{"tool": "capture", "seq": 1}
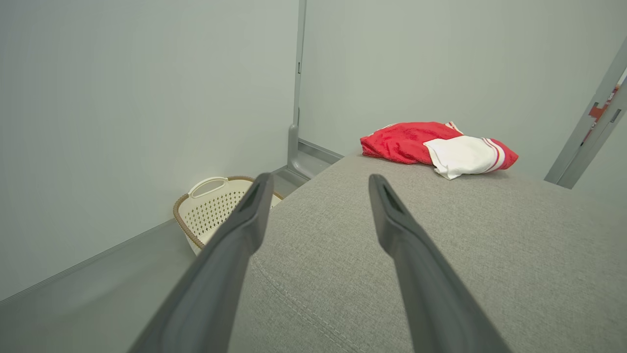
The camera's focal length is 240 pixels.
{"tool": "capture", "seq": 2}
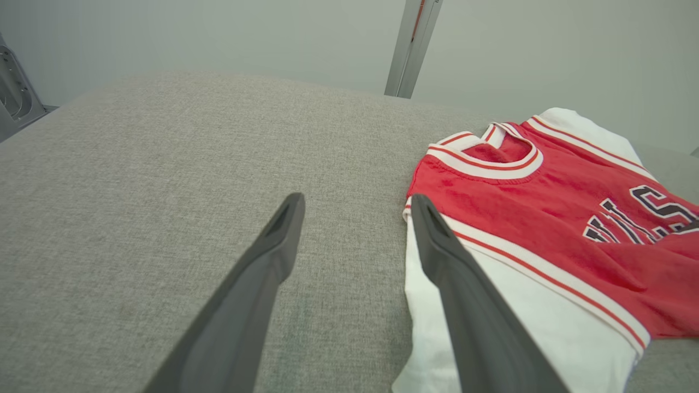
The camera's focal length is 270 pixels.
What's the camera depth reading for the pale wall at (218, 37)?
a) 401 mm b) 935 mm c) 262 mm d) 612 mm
d
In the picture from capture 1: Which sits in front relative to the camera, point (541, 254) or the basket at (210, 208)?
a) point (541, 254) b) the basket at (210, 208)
a
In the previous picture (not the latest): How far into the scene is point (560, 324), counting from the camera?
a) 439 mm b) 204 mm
b
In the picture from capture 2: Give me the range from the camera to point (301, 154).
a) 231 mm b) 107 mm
a
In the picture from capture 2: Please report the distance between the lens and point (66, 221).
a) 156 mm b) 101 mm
a
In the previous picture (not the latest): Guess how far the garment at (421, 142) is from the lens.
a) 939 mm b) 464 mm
b
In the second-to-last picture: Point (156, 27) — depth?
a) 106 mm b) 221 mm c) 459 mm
c
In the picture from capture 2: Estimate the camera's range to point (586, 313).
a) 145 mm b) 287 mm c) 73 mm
a
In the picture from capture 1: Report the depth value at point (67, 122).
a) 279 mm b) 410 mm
b
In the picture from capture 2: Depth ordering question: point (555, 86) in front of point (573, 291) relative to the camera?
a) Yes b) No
b
